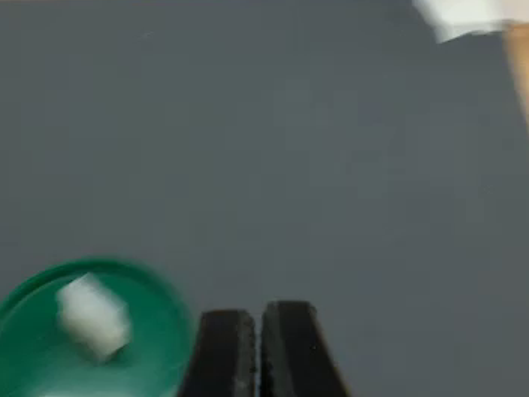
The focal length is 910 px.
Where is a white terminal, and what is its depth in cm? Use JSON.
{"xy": [95, 318], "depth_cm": 35.3}
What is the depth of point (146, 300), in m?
0.375
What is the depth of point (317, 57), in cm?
47.0
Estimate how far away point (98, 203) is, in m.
0.413
